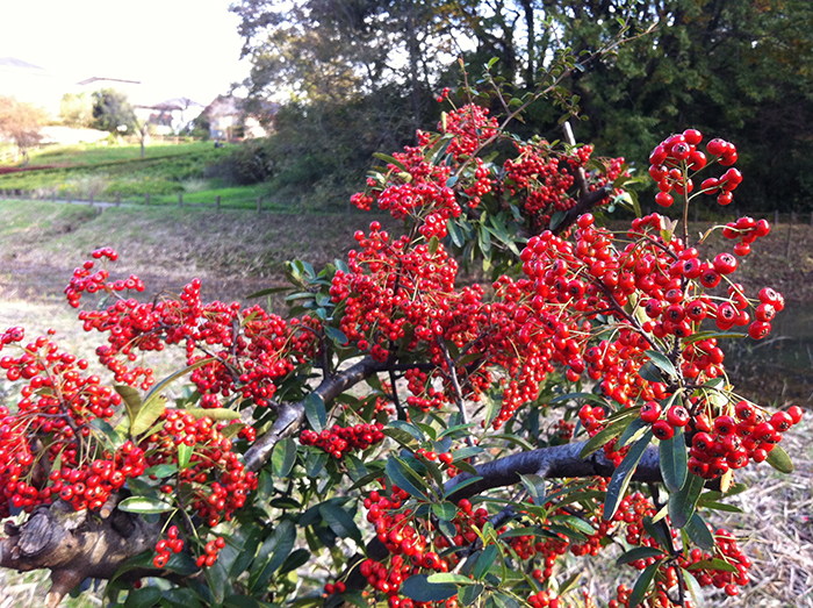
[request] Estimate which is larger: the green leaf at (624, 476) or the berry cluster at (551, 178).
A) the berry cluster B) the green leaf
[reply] A) the berry cluster
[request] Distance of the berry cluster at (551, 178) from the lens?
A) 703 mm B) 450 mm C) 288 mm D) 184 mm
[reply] A) 703 mm
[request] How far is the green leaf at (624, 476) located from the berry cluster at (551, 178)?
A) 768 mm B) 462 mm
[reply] B) 462 mm
